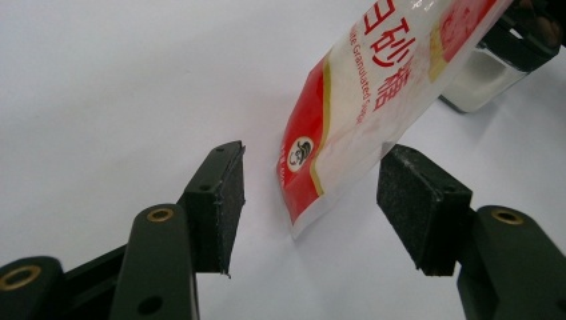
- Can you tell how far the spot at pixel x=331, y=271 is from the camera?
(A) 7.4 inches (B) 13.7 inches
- A
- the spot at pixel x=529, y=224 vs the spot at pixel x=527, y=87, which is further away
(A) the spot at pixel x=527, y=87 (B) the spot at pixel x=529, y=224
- A
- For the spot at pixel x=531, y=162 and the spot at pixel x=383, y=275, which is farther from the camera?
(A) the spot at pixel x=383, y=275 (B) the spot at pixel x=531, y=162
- B
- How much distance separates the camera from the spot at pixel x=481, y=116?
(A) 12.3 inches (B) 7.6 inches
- A
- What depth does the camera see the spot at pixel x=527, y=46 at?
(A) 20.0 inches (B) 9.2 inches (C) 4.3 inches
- B
